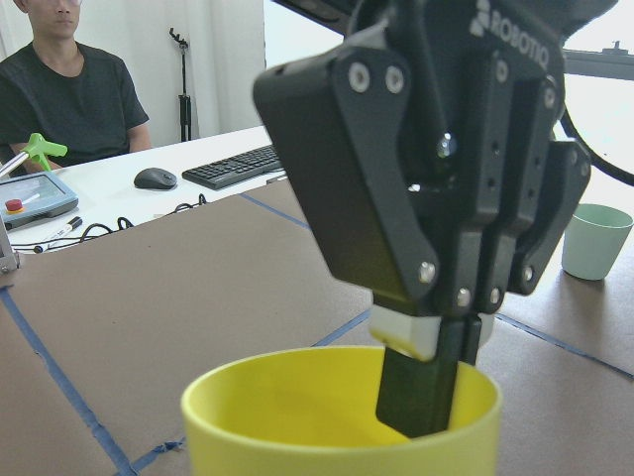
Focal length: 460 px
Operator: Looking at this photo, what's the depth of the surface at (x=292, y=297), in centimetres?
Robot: 56.4
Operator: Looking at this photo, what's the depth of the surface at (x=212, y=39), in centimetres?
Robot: 240.7
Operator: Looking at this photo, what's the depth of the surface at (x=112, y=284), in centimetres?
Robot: 58.5
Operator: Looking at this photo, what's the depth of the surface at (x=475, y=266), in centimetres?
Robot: 13.2
